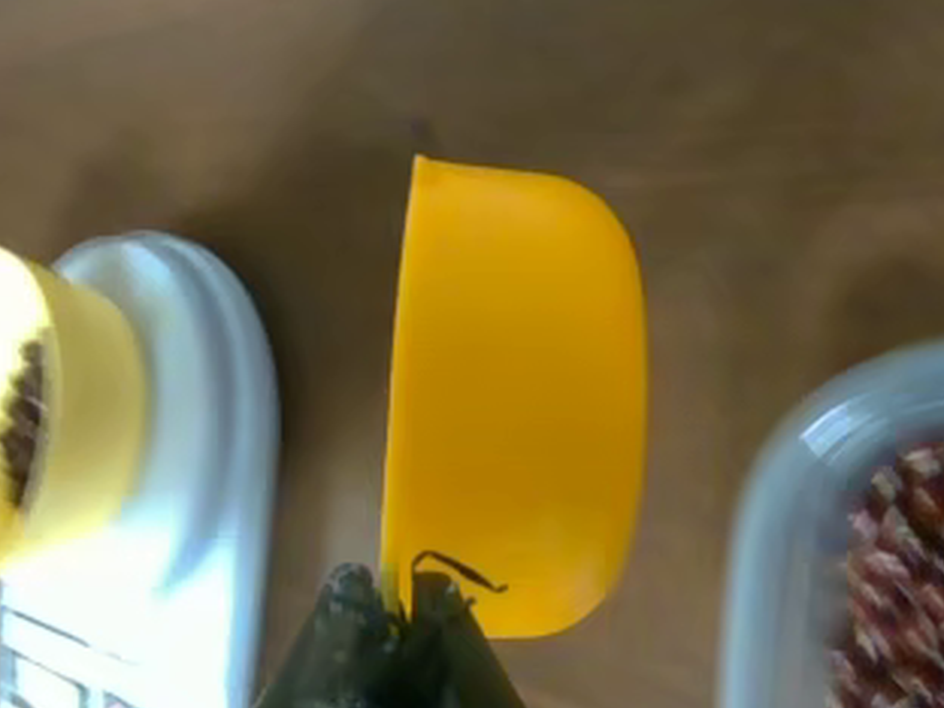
The scoop — real length? Roughly is fine. Answer in a sentence.
Answer:
Lengthwise, the scoop comes in at around 0.06 m.
